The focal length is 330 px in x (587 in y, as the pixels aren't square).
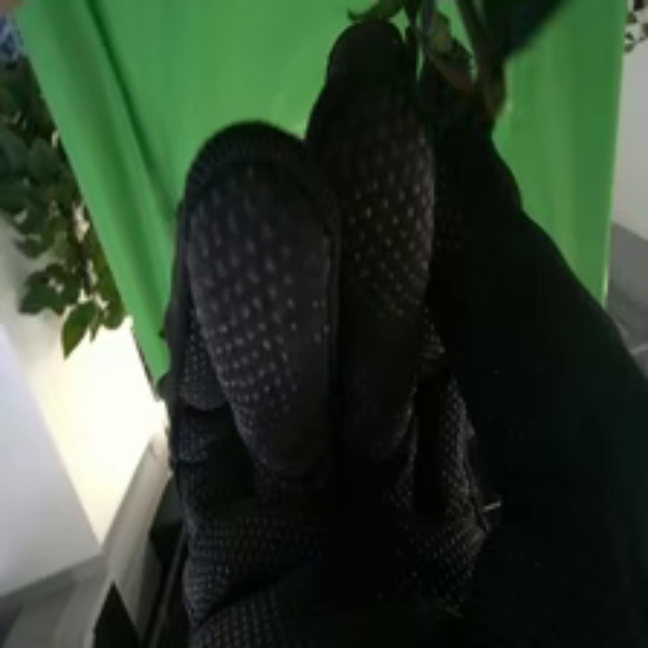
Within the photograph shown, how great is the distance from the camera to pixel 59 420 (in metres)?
2.457

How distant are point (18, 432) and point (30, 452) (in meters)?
0.112

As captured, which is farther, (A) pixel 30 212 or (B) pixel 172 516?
(B) pixel 172 516

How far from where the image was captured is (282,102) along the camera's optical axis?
3.708 feet

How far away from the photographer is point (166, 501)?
338.8 centimetres

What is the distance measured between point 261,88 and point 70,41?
2.089ft

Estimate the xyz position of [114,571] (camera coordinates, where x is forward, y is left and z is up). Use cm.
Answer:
(276.2, 181.6, -119.8)

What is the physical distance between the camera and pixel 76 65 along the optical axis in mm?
1100

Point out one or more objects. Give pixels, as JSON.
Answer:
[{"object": "leafy green sprig", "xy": [446, 41]}]

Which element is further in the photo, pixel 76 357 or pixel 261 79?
pixel 76 357

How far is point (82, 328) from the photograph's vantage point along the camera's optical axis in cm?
256.3

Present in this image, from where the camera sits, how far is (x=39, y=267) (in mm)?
2435

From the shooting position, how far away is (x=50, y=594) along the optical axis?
2709 mm

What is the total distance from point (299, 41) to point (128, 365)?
2967mm

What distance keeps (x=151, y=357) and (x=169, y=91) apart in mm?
624

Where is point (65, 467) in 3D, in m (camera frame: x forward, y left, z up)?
(2.458, 1.990, -0.622)

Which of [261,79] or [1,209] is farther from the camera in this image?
[1,209]

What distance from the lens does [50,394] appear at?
7.924ft
